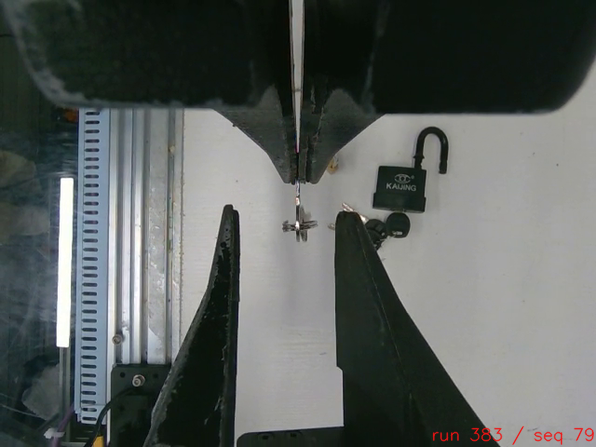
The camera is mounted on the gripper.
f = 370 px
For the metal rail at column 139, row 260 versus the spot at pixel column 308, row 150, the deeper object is the metal rail at column 139, row 260.
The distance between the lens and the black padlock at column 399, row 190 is 398 millimeters.
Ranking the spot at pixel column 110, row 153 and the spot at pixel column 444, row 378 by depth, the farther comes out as the spot at pixel column 110, row 153.
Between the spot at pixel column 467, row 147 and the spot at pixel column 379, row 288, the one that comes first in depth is the spot at pixel column 379, row 288.
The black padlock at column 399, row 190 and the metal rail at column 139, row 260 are 313 millimeters apart.
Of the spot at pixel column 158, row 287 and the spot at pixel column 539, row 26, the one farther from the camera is the spot at pixel column 158, row 287.
